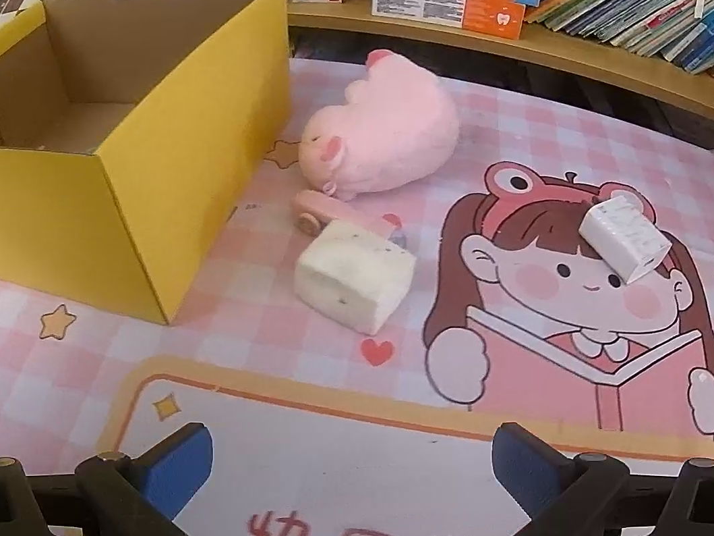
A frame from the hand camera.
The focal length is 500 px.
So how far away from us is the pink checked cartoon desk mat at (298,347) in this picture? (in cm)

26.3 centimetres.

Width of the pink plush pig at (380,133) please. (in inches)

2.8 inches.

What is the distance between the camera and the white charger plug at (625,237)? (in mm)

282 millimetres.

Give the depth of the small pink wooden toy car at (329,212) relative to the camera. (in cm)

28.9 centimetres.

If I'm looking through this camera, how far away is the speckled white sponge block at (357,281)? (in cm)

25.1 centimetres.

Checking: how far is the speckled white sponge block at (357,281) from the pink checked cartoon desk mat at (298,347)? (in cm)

4.7 centimetres.

